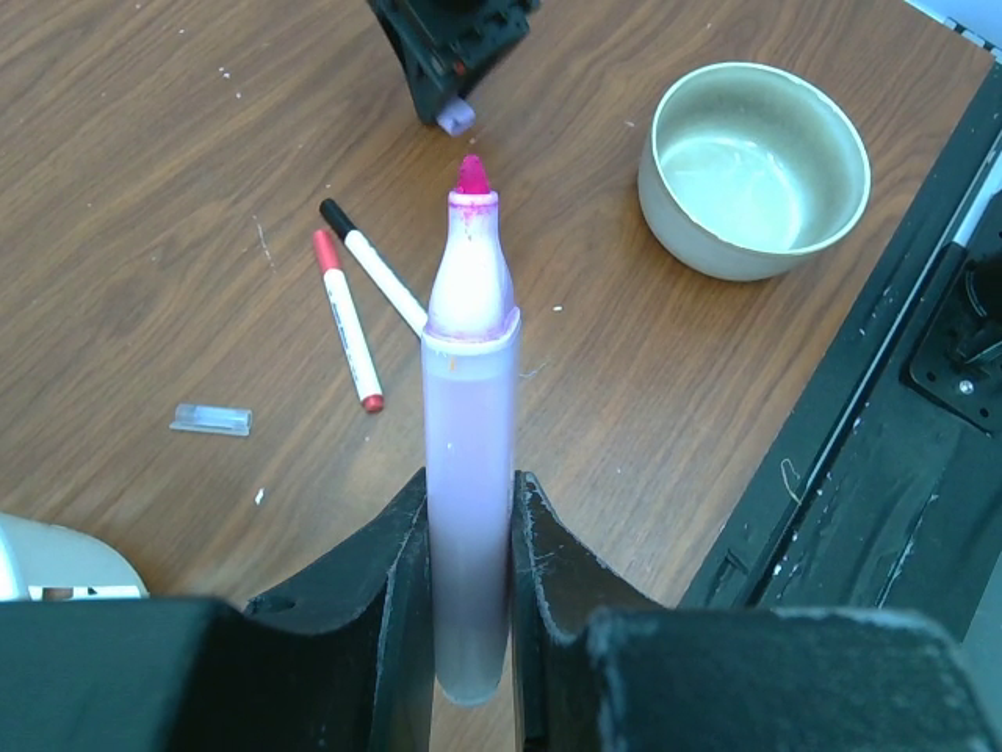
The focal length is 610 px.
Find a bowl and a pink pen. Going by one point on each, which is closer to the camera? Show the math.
Bowl: at (753, 180), depth ≈ 43.9 cm
Pink pen: at (472, 337), depth ≈ 8.9 cm
Compare the depths: 8.9 < 43.9
Answer: pink pen
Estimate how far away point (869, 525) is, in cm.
37.3
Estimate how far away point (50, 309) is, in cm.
36.2
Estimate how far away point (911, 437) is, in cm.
39.4
